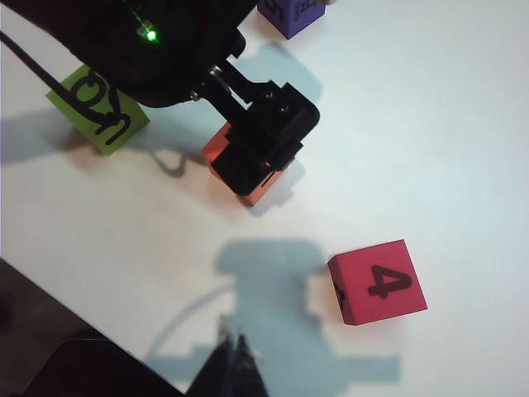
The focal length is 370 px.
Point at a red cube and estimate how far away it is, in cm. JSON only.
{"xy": [377, 287], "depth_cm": 26.2}
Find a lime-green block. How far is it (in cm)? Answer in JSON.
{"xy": [87, 86], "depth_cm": 31.4}
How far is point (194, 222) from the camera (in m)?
0.33
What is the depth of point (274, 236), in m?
0.33
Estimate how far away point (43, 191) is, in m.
0.34
